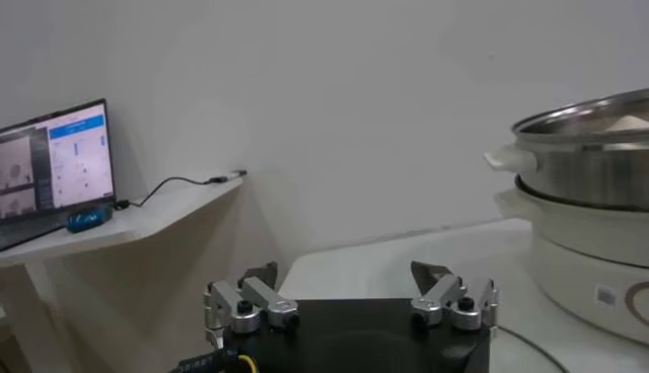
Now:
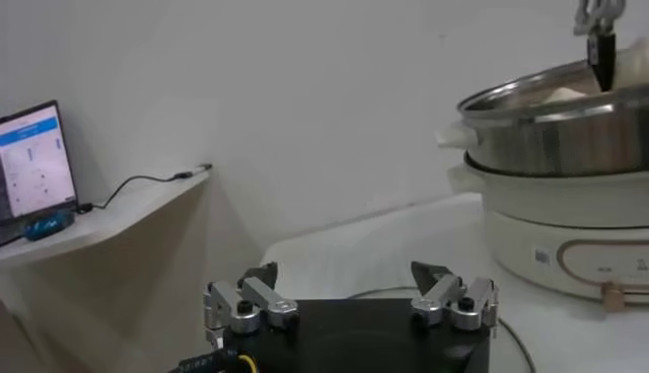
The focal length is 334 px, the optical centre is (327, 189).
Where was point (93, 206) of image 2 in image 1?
[130, 203]
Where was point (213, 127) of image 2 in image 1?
[251, 134]
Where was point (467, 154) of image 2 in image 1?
[520, 179]
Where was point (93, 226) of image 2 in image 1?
[130, 223]
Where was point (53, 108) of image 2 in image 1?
[101, 106]
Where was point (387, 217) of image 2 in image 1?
[421, 238]
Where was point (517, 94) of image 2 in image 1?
[576, 120]
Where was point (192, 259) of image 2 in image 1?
[217, 265]
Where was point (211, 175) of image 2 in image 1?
[245, 182]
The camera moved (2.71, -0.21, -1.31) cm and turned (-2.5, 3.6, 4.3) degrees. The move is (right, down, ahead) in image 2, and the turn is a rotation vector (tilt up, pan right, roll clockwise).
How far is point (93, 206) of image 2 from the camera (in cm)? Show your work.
In image 1: (130, 203)
Lens distortion: small
Without the rotation = (130, 203) rotated by (2.5, -3.6, -4.3) degrees = (102, 205)
Shift in x = 102 − 93 = 9 px, too small to triangulate
Depth ≈ 67.3 cm
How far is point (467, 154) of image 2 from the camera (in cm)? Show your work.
In image 1: (520, 179)
Lens distortion: small
Without the rotation = (520, 179) rotated by (2.5, -3.6, -4.3) degrees = (492, 152)
Shift in x = 492 − 467 = 25 px
Pixels from centre = 492 − 327 = 165 px
Depth = (focal length × move right − pixels from centre × move ahead) / shift = (334 × 2.71 − 165 × (-1.31)) / 25 = (905.14 − (-216.15)) / 25 = 1121.29 / 25 = 44.9 cm
